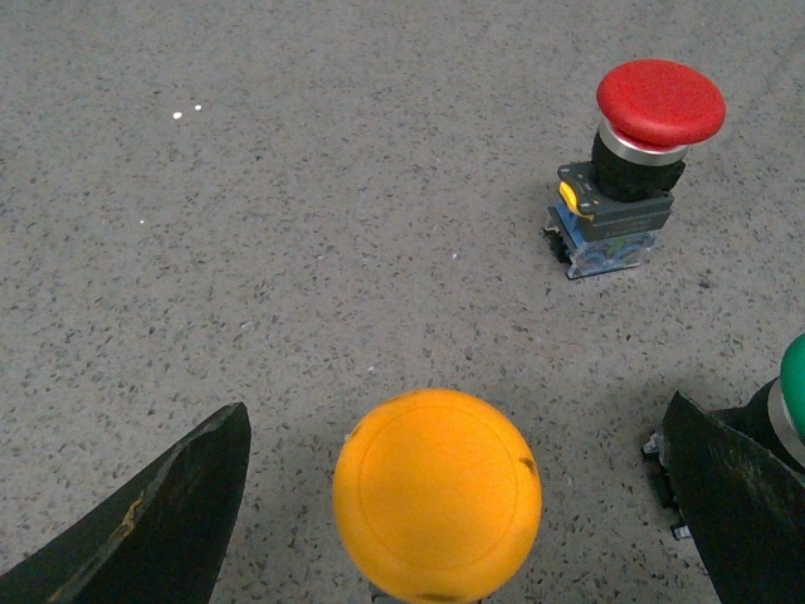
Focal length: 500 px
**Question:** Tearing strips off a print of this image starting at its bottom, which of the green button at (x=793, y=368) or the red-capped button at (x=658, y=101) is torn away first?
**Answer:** The green button.

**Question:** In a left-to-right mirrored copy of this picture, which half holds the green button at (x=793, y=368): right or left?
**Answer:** Left.

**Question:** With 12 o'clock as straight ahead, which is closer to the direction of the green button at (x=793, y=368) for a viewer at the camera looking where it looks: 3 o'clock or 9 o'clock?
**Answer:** 3 o'clock.

